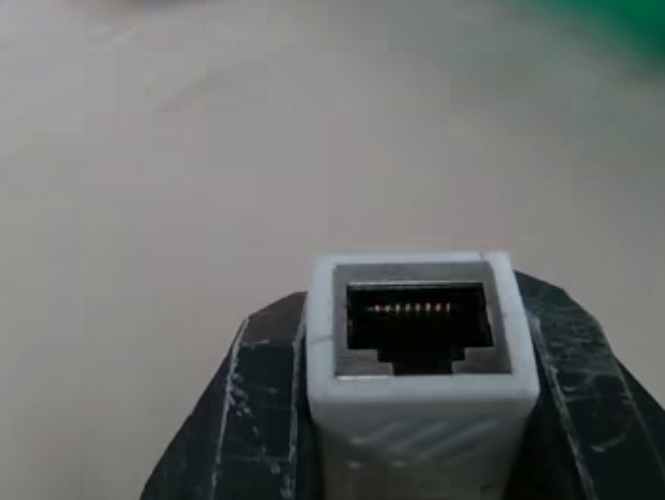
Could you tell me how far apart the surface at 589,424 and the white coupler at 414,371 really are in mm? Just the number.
16
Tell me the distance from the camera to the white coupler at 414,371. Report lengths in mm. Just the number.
69
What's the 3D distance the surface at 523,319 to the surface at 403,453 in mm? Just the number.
17
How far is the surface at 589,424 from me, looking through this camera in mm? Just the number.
62
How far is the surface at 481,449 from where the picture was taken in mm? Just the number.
69
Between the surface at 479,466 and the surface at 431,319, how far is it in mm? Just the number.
15
